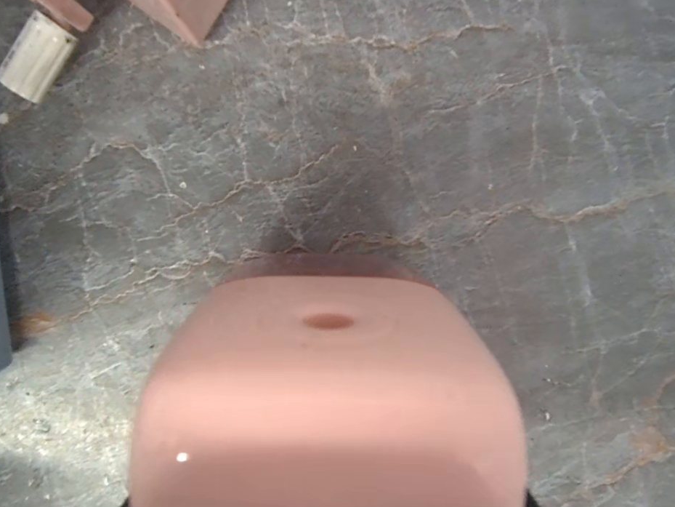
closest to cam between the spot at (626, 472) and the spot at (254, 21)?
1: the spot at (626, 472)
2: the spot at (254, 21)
2

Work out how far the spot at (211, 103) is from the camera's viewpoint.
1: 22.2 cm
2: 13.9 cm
2

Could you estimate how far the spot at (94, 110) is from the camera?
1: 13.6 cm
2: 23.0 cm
1

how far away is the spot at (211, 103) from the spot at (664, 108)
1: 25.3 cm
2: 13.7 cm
2

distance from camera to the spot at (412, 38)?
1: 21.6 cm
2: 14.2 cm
2

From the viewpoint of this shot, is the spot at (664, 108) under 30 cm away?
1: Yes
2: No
1

